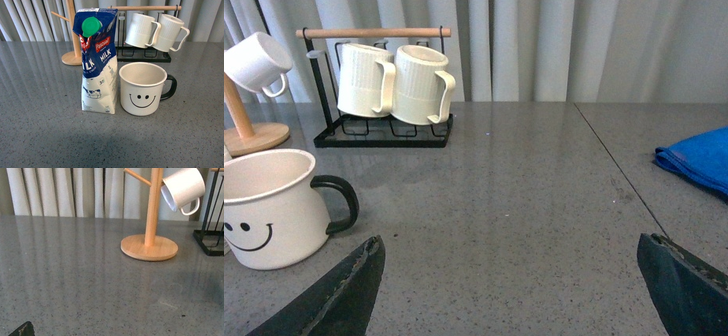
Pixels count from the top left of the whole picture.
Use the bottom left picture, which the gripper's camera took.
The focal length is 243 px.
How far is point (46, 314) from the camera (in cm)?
33.6
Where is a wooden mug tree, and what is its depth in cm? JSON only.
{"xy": [152, 192], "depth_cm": 47.0}
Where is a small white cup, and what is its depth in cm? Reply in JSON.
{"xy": [183, 188], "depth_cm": 45.3}
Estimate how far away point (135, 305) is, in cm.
36.0
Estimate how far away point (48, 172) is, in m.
0.68
